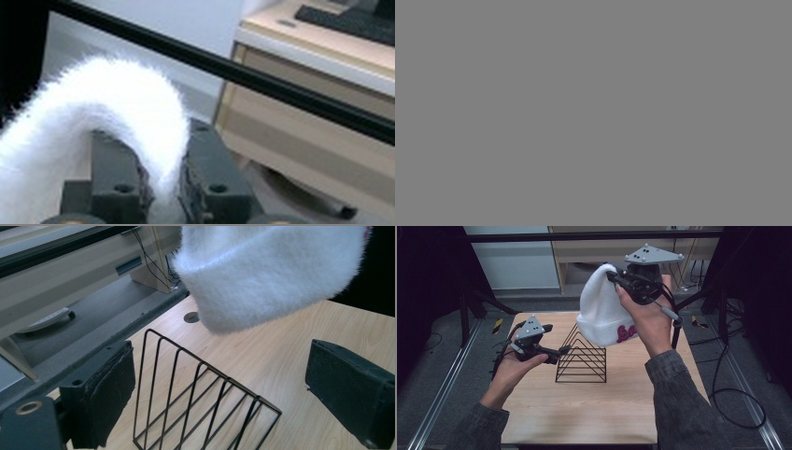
Question: Camera distance of the desk at column 347, row 45, in meters?
Answer: 1.37 m.

Question: From the camera's viewpoint, is pixel column 340, row 12 closer in than pixel column 132, row 151? Reply YES or NO.
Answer: NO.

Question: am i right that pixel column 71, row 34 is further from camera than pixel column 360, row 45
Reply YES or NO.
Answer: YES.

Question: Work out how far pixel column 296, row 144 is from the camera's viewpoint. Use meters.
Answer: 1.47 m.

Question: what depth is pixel column 307, row 162 at
Use meters.
Answer: 1.48 m.

Question: Can you tell how far pixel column 54, row 3 is from the camera, in meters?
Answer: 1.30 m.

